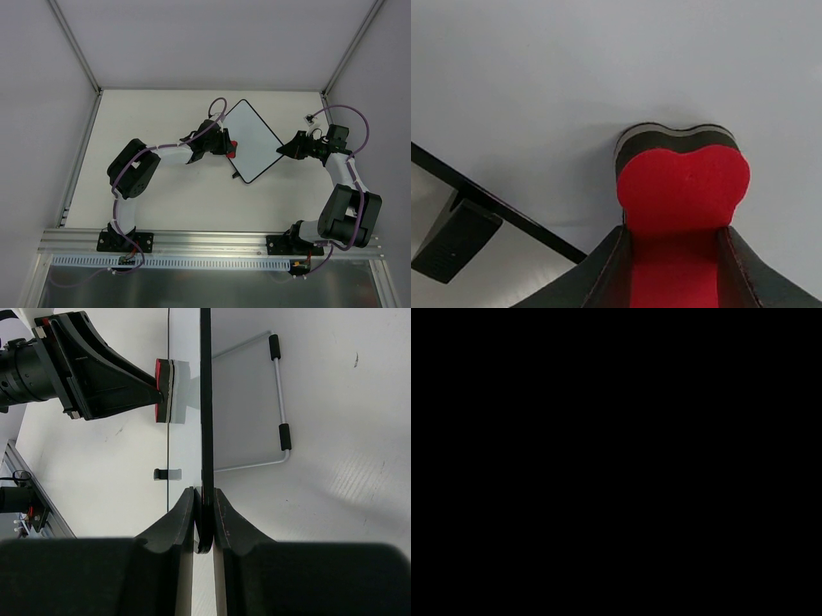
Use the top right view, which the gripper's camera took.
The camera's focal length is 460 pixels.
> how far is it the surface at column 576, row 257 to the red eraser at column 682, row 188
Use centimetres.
They're about 5.7 cm apart.
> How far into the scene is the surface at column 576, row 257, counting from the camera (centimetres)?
Estimated at 16.7 cm.
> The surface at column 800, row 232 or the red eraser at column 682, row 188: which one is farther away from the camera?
The surface at column 800, row 232 is further away.
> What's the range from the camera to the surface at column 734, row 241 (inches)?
Close to 4.8 in.
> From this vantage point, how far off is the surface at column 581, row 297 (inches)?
That's 3.4 in.
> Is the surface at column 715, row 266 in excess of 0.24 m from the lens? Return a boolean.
false
